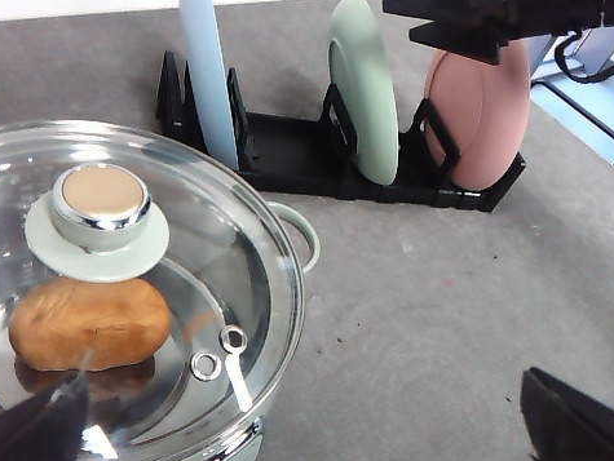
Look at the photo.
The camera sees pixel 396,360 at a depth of 52.8cm.
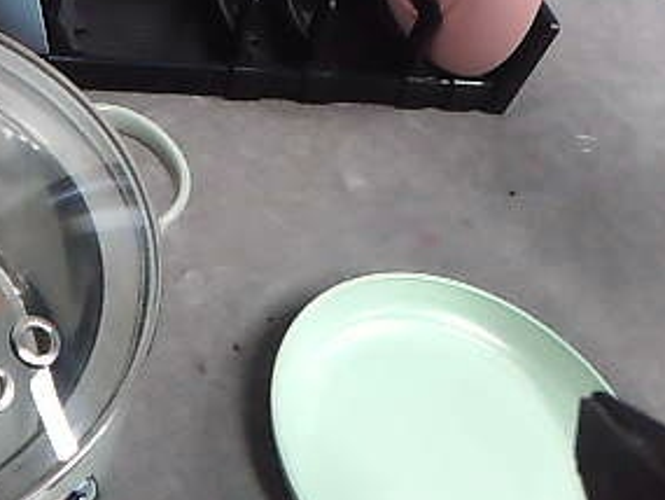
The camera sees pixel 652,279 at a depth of 70.5cm.
